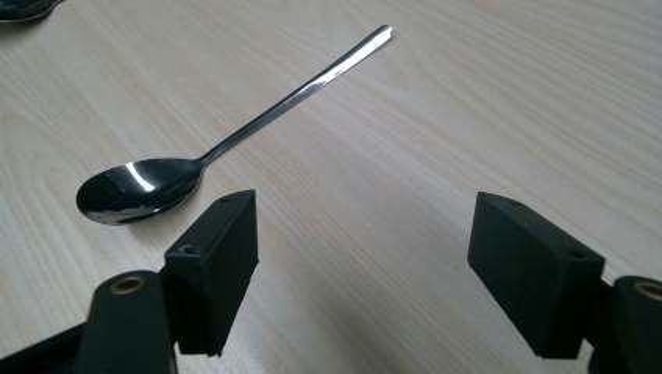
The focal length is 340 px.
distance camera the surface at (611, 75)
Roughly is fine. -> Approx. 0.18 m
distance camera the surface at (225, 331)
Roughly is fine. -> Approx. 0.08 m
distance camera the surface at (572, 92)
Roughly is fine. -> Approx. 0.18 m
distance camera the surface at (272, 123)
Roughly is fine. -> Approx. 0.18 m
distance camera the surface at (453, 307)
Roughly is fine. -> Approx. 0.14 m
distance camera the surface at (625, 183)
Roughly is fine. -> Approx. 0.16 m
